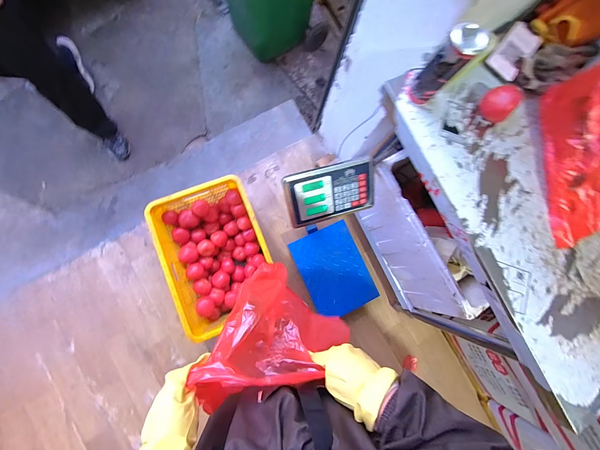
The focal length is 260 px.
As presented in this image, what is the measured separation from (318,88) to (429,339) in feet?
4.702

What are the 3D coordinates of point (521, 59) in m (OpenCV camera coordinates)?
(0.459, -0.343, 0.535)

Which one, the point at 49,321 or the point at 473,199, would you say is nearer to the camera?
the point at 473,199

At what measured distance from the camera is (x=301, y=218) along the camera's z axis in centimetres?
64.6

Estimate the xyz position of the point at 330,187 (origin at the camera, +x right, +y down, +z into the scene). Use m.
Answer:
(0.074, -0.092, 0.632)

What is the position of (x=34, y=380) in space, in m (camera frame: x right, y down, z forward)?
(-1.132, 0.665, 1.096)

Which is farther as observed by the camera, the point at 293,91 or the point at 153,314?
the point at 293,91

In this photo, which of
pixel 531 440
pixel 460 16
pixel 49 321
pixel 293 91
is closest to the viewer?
pixel 460 16

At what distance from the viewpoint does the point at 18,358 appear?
43.49 inches

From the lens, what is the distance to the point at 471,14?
0.462 m

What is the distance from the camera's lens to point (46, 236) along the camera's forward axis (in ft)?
4.096

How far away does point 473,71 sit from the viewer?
21.07 inches

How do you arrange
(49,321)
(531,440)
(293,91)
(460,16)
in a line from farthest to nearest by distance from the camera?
(293,91) > (49,321) > (531,440) > (460,16)

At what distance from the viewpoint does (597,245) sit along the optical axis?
493mm

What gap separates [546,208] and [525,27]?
0.389 m

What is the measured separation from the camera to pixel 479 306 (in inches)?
28.98

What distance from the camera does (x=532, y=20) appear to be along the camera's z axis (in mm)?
551

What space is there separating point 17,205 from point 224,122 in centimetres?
124.9

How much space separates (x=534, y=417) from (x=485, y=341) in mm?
347

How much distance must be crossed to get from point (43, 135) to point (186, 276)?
1.435m

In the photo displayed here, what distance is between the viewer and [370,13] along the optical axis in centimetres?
62.3

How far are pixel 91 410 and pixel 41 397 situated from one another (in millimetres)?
236

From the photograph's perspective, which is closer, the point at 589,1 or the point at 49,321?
the point at 589,1
